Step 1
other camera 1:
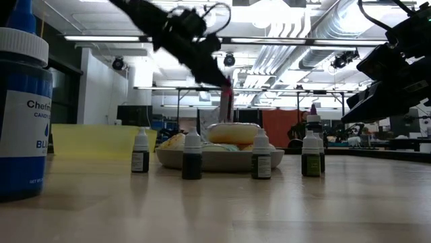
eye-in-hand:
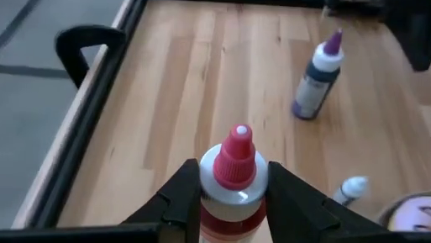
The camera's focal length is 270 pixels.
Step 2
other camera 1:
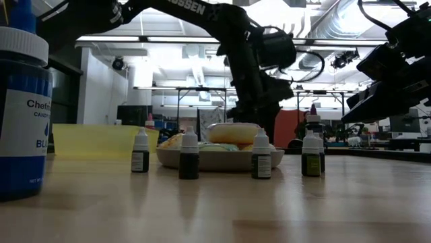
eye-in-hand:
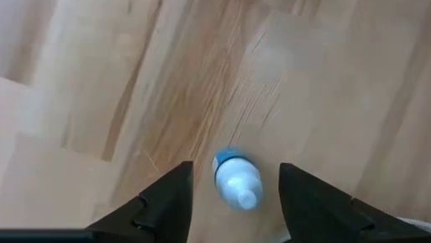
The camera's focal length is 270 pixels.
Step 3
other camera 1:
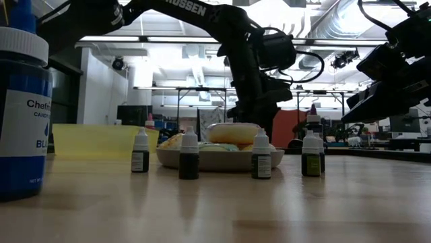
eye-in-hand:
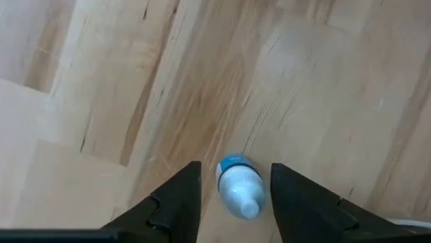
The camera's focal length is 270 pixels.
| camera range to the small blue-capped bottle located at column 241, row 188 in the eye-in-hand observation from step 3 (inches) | 4 |
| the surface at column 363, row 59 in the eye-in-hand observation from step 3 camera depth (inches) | 5 |
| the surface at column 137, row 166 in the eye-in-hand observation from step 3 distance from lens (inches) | 5 |
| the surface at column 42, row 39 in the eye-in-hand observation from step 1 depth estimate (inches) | 69 |
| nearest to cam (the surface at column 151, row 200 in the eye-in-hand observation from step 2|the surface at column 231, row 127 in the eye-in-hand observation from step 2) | surface at column 151, row 200 in the eye-in-hand observation from step 2 |
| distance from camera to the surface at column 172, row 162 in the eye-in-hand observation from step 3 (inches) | 5 |
